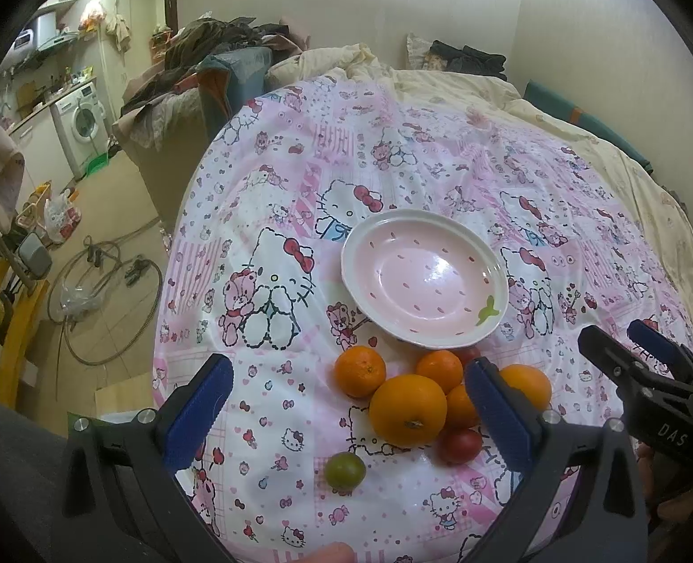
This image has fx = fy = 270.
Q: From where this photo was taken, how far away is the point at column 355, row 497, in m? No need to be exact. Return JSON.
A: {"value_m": 0.16}
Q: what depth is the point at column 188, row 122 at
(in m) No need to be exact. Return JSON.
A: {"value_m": 0.54}
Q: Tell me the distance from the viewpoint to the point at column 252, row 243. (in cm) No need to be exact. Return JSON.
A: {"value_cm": 29}
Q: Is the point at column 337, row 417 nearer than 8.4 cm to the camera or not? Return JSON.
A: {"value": false}
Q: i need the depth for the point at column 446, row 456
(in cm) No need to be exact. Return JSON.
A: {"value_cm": 18}
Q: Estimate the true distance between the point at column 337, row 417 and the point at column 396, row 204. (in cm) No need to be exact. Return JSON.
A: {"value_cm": 30}
